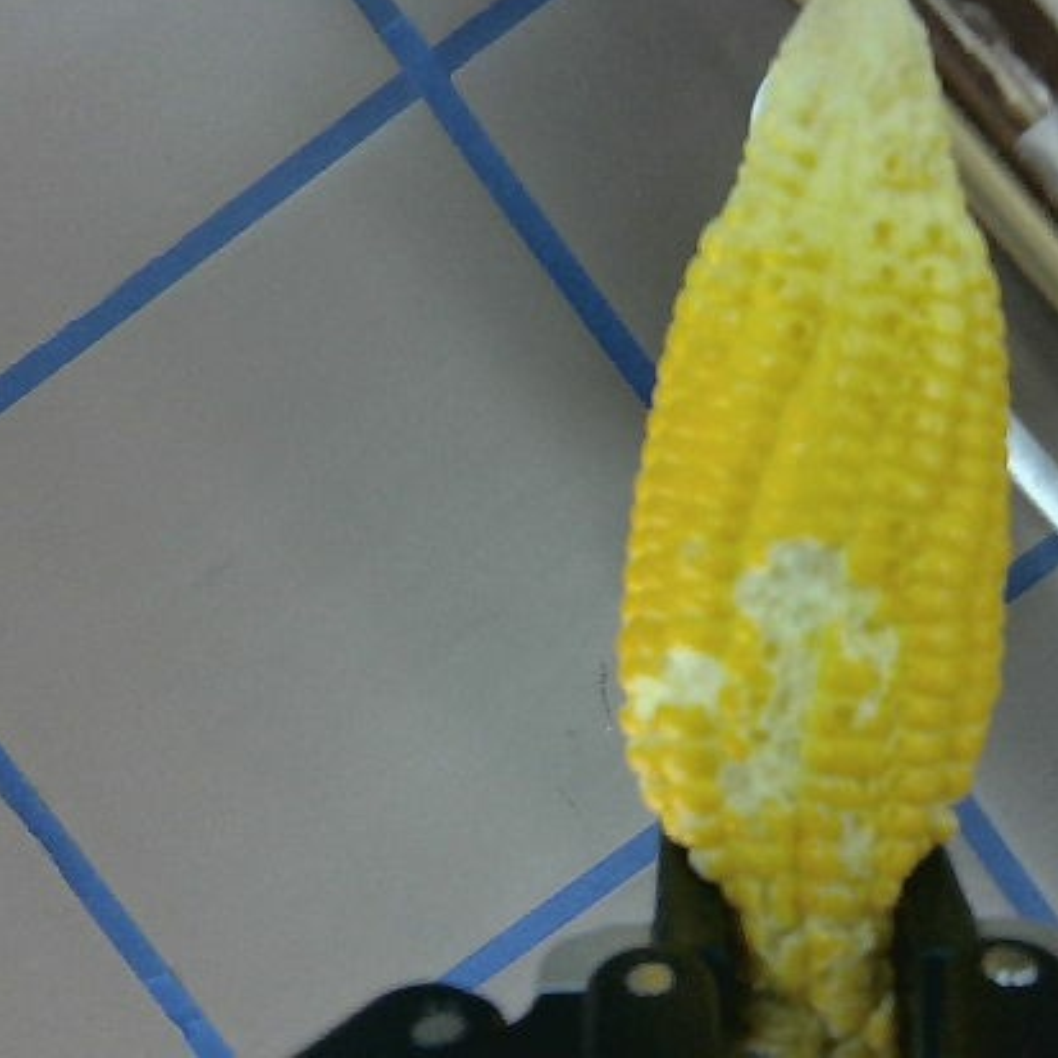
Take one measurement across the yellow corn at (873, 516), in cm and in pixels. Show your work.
True size ≈ 4.5 cm
Edge pixels: (637, 499), (1007, 527)
Size in pixels = √((1007 - 637)² + (527 - 499)²) = 371 px
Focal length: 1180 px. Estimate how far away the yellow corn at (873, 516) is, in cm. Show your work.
Depth = focal length × true size / size in pixels = 1180 × 4.5 / 371 = 14.3 cm
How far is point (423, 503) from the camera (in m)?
0.389
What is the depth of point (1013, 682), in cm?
39.3
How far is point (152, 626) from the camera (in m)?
0.390
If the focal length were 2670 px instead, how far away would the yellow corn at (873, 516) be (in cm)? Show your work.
Depth = focal length × true size / size in pixels = 2670 × 4.5 / 371 = 32.4 cm
